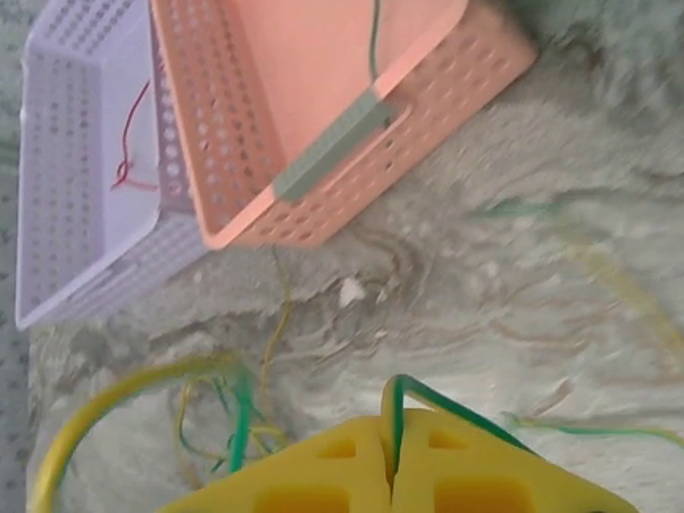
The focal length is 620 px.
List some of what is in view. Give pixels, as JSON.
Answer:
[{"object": "yellow-green cable", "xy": [127, 383]}]

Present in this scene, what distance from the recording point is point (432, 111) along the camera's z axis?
32.1cm

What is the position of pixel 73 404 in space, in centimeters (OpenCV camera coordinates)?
(-27.2, 14.9, 65.9)

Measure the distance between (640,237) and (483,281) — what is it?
0.279ft

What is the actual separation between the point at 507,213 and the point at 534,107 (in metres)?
0.058

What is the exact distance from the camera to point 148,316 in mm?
576

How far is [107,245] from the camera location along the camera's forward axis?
25.51 inches

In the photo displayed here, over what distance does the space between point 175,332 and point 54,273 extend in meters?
0.157

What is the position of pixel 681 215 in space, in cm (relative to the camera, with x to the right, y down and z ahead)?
(14.8, -1.8, 25.9)

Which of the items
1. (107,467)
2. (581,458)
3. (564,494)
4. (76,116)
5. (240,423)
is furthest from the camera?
(76,116)

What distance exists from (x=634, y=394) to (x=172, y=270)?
0.383 meters

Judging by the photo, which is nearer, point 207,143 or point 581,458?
point 581,458

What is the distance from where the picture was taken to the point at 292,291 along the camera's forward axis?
17.23 inches

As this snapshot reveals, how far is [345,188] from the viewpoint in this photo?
1.174ft

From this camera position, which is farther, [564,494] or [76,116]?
[76,116]

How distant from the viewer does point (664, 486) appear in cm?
25.4

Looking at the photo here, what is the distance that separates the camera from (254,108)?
1.531ft

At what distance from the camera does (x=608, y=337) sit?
10.88 inches
